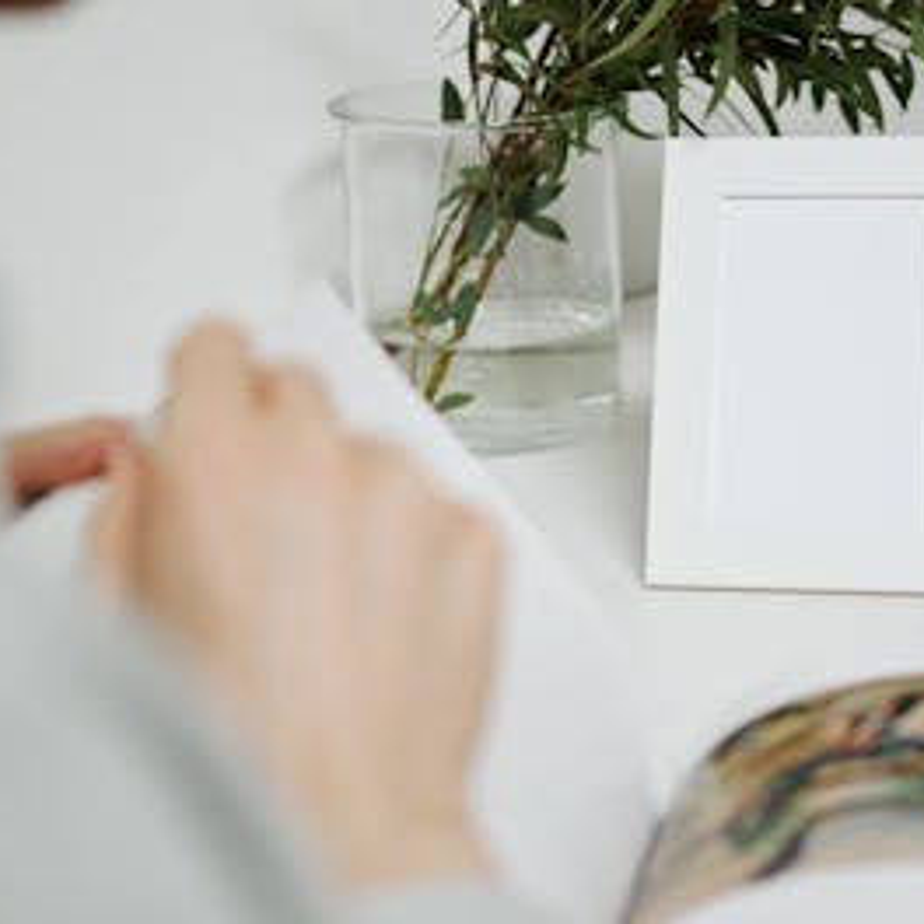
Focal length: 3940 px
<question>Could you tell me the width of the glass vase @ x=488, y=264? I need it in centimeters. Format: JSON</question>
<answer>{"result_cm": 12.5}</answer>
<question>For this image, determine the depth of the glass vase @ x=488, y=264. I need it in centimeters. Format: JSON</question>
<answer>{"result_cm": 176.1}</answer>
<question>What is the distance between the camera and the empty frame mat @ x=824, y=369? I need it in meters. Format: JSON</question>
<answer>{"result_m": 1.676}</answer>
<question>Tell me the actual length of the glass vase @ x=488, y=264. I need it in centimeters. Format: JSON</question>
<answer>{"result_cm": 17.9}</answer>
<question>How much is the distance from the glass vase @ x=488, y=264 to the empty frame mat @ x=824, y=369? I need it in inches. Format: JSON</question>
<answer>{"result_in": 6.8}</answer>
